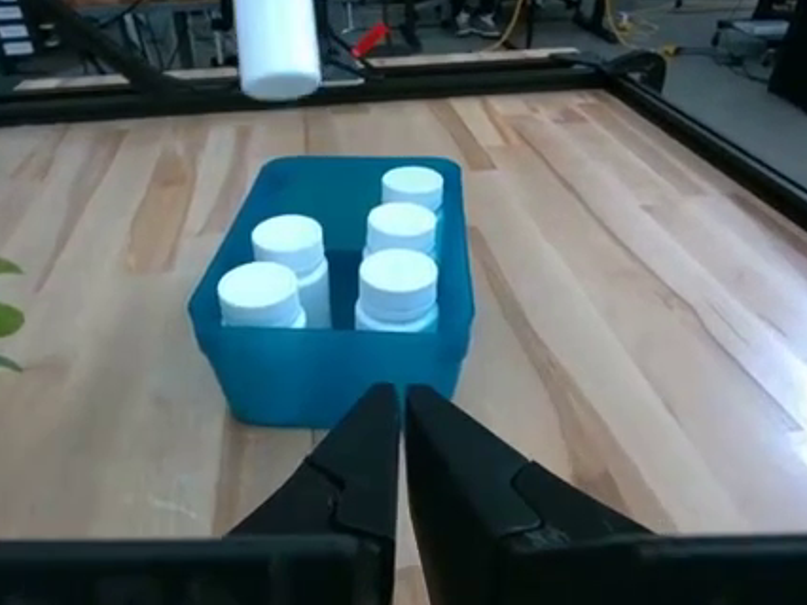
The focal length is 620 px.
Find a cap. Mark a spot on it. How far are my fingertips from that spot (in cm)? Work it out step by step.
Where the fingertips would meet: at (414, 415), depth ≈ 10.9 cm
Cap: at (288, 238), depth ≈ 31.1 cm
Ahead = object depth - fingertip depth = 31.1 - 10.9 = 20.2 cm
Right of the fingertips ≈ -4.4 cm
Down from the fingertips ≈ -5.5 cm
Distance = sqrt(ahead^2 + right^2 + down^2) = sqrt(20.2^2 + (-4.4)^2 + (-5.5)^2) = 21.4 cm
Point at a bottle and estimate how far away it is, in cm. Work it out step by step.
Location: (398, 274)
Edge pixels: (358, 290), (436, 290)
Span in pixels = 436 - 358 = 78 px
Actual span ≈ 3.5 cm
Distance = focal length * actual span / span in pixels = 620 * 3.5 / 78 = 27.8 cm
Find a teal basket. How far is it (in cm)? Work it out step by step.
Location: (292, 372)
Edge pixels: (194, 293), (472, 293)
Span in pixels = 472 - 194 = 278 px
Actual span ≈ 12.9 cm
Distance = focal length * actual span / span in pixels = 620 * 12.9 / 278 = 28.8 cm
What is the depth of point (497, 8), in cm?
409.2
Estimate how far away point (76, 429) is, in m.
0.308
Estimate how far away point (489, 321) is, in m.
0.367
